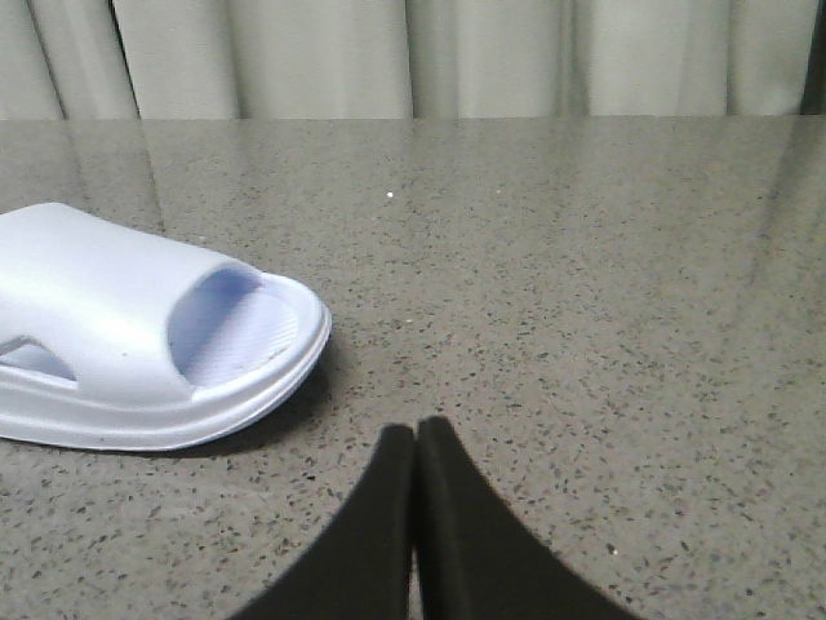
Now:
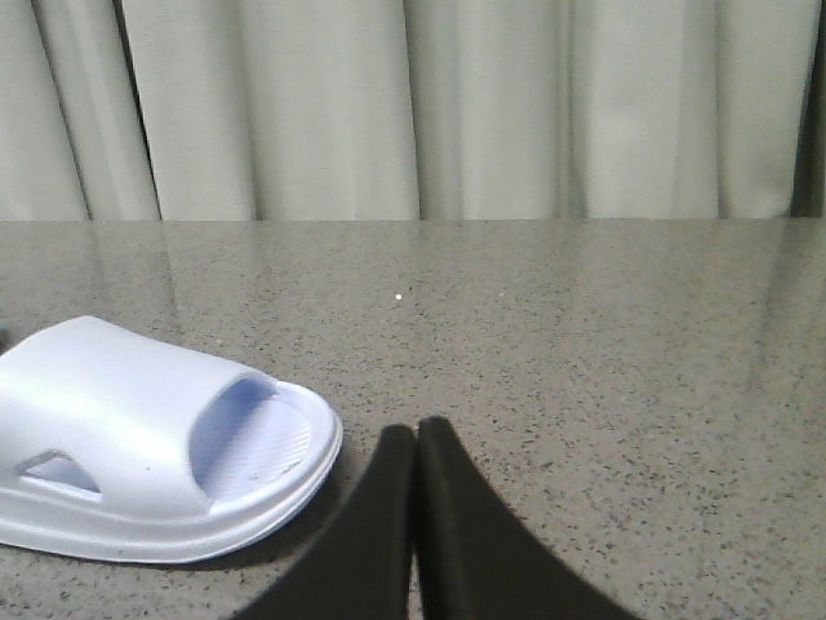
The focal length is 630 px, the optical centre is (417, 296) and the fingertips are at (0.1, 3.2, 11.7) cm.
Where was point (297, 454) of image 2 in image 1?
[284, 343]
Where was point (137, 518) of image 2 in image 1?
[117, 406]
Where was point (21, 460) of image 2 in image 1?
out of view
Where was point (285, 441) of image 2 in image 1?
[272, 331]
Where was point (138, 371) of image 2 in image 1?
[110, 257]
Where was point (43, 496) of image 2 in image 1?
[16, 384]
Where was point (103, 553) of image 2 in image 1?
[84, 441]
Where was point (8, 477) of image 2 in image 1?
out of view
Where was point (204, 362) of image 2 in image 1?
[181, 250]
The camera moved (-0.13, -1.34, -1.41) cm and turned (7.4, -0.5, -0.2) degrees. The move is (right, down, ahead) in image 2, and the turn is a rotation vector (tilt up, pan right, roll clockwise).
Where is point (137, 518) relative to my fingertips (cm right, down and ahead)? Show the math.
In image 1: (117, 406)
Lens distortion: small
Corrected for the turn = (117, 406) rotated by (-7.4, 0.5, 0.2) degrees = (114, 491)
Shift in y = 491 - 518 = -27 px
Pixels from centre = 491 - 296 = 195 px
Depth = (focal length * move down - pixels from centre * move ahead) / shift = (630 * (-1.34) - 195 * (-1.41)) / (-27) = (-844.2 - (-274.95)) / (-27) = -569.25 / (-27) = 21.1 cm
Right of the camera ≈ -9.3 cm
Down from the camera ≈ 7.3 cm
Offset = (right, down, depth) - fingertips = (-9.3, 7.3, 21.1) - (0.1, 3.2, 11.7) = (-9.4, 4.1, 9.4) cm
If I closed now, would that point be between the fingertips? no
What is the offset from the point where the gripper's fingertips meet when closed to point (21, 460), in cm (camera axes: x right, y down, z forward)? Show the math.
In image 1: out of view, so can't triangulate
Estimated depth ≈ 21.6 cm
Right of the camera ≈ -13.4 cm
Down from the camera ≈ 5.5 cm
Offset = (right, down, depth) - fingertips = (-13.4, 5.5, 21.6) - (0.1, 3.2, 11.7) = (-13.5, 2.3, 9.9) cm
If I closed now, would that point be between the fingertips? no
